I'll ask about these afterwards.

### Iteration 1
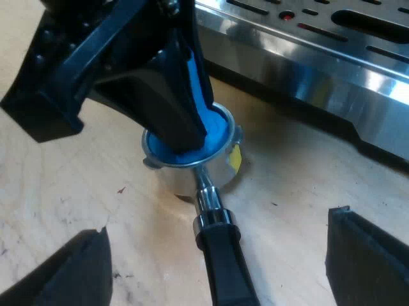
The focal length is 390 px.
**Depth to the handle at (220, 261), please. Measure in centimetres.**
Roughly 20.2 centimetres.


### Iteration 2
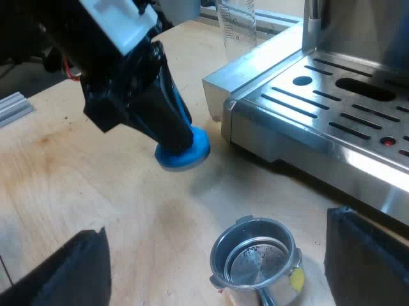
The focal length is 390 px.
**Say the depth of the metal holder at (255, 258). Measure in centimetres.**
Roughly 27.5 centimetres.

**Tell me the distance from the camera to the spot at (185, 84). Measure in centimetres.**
Roughly 54.0 centimetres.


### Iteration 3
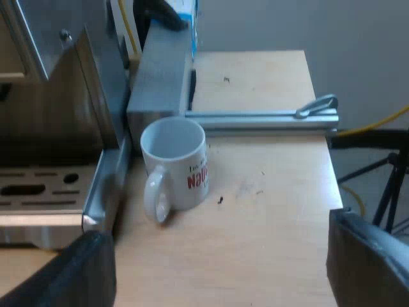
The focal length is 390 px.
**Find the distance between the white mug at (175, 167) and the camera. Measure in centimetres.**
Roughly 46.2 centimetres.

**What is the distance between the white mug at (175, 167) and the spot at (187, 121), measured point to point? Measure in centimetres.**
Roughly 7.5 centimetres.

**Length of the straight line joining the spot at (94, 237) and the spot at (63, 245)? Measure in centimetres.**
Roughly 40.8 centimetres.

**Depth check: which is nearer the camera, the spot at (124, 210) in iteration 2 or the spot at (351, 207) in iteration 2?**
The spot at (351, 207) in iteration 2.

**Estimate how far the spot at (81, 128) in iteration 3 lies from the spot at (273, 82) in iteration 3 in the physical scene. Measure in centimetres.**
Roughly 36.7 centimetres.

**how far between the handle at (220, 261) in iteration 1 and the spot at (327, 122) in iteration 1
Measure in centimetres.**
Roughly 13.9 centimetres.

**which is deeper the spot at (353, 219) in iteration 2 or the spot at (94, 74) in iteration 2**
The spot at (94, 74) in iteration 2.

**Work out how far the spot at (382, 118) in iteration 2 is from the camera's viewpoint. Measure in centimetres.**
Roughly 31.5 centimetres.

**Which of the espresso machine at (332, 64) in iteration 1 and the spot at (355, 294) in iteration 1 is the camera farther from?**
The espresso machine at (332, 64) in iteration 1.

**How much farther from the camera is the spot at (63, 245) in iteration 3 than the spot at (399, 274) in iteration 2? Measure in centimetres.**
39.4 centimetres.

